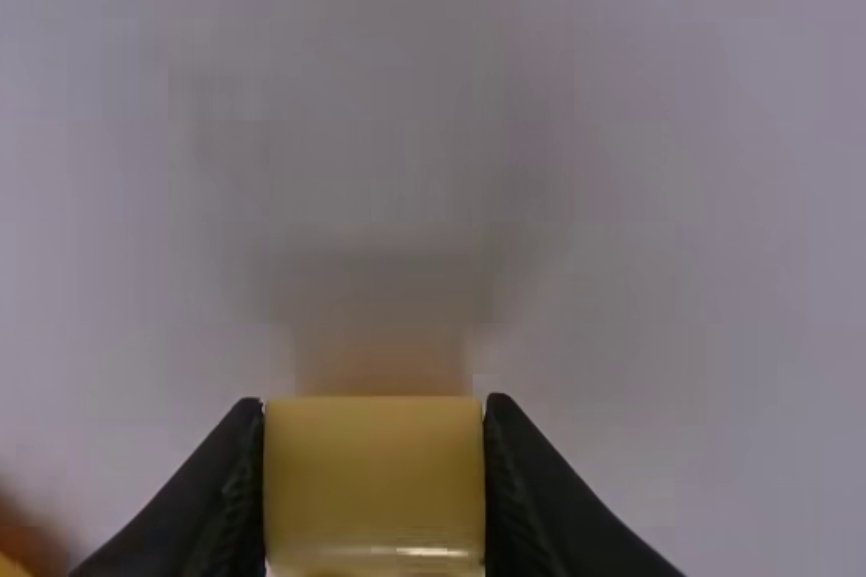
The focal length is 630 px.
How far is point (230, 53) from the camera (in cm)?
8.6
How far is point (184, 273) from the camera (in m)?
0.104
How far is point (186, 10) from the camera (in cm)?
8.4
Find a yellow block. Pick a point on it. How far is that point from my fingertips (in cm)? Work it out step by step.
Where the fingertips would meet: pixel (377, 431), depth ≈ 9.5 cm
Yellow block: pixel (373, 477), depth ≈ 8.3 cm
Ahead = object depth - fingertip depth = 8.3 - 9.5 = -1.2 cm
Right of the fingertips ≈ -0.1 cm
Down from the fingertips ≈ 0.2 cm
Total distance = √(ahead² + right² + down²) = √((-1.2)² + (-0.1)² + 0.2²) = 1.2 cm
